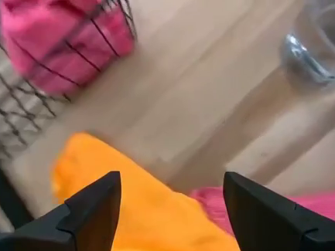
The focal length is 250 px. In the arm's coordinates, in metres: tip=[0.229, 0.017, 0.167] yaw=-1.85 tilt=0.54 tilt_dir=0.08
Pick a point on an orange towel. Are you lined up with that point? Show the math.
Orange towel: pixel (151, 224)
Where the gripper would land: (195, 181)
Offset right in the picture ≈ -0.047 m
Offset up in the picture ≈ -0.045 m
Picture right, in the arm's axes = (cos(yaw), sin(yaw)) = (cos(-1.85), sin(-1.85)) = (-0.276, -0.961)
Picture up, in the arm's axes = (-sin(yaw), cos(yaw)) = (0.961, -0.276)
Move = offset right × picture right + offset up × picture up = -0.047 × (-0.276, -0.961) + (-0.045) × (0.961, -0.276) = (-0.030, 0.058) m
Goal = tip + move = (0.229, 0.017) + (-0.030, 0.058) = (0.199, 0.075) m
Distance to move = √((-0.030)² + 0.058²) = 0.065 m
Lined up (within 0.02 m)? 0.065 ≥ 0.02, so no
